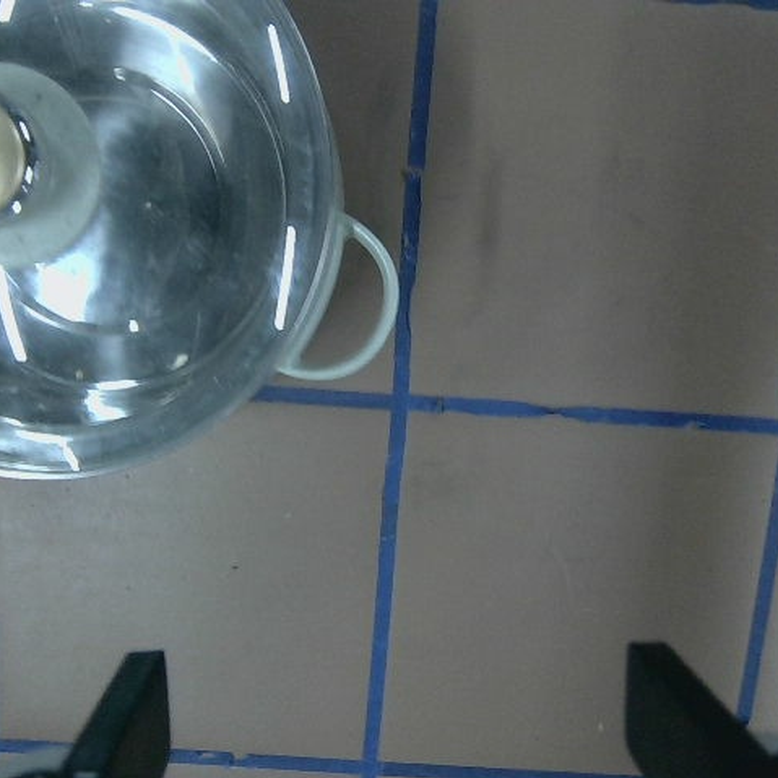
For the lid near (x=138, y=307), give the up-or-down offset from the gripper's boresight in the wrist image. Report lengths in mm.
Up 74 millimeters
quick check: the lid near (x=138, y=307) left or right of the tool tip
Left
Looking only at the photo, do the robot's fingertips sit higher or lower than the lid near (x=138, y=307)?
Lower
